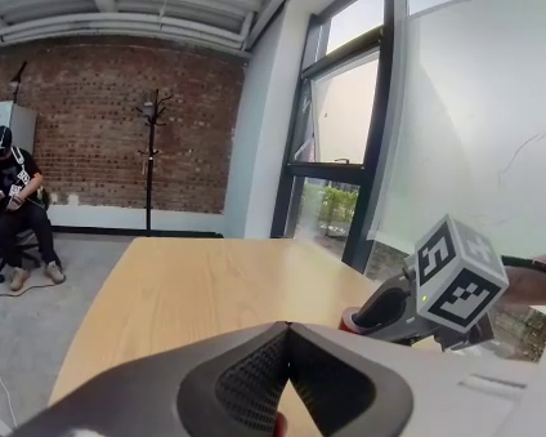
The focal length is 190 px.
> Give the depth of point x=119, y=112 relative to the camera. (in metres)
1.9 m.
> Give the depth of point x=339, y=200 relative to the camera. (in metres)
1.3 m.
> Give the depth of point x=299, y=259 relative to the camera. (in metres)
0.6 m.
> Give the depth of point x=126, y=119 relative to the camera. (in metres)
1.9 m.
